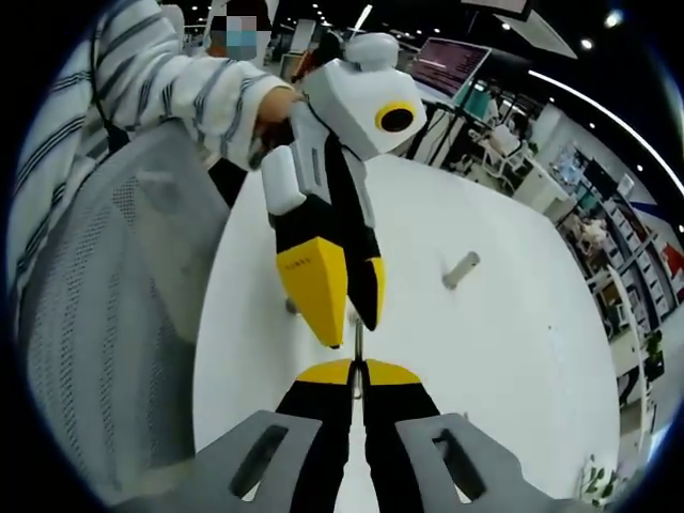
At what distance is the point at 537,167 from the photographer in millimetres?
2246

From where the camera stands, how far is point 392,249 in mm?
320

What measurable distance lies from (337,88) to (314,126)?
0.087 feet

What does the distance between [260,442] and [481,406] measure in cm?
27.6

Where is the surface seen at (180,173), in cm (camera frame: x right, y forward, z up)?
(-19.6, 18.8, 10.0)

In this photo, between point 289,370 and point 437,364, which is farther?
point 437,364

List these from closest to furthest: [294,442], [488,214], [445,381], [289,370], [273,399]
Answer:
1. [294,442]
2. [273,399]
3. [289,370]
4. [445,381]
5. [488,214]

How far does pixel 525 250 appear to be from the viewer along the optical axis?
46.2cm

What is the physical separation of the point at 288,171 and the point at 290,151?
0.039 feet

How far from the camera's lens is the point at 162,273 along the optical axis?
0.169 metres

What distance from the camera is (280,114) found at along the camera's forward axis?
14.3 centimetres

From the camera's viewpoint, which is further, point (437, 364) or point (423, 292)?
point (423, 292)

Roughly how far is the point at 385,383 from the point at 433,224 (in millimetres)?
351

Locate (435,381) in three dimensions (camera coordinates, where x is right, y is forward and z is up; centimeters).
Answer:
(9.2, 21.5, -13.3)

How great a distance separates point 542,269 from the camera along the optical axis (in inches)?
17.42

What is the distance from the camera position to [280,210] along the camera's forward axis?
0.317 ft

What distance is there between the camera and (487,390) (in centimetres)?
21.8
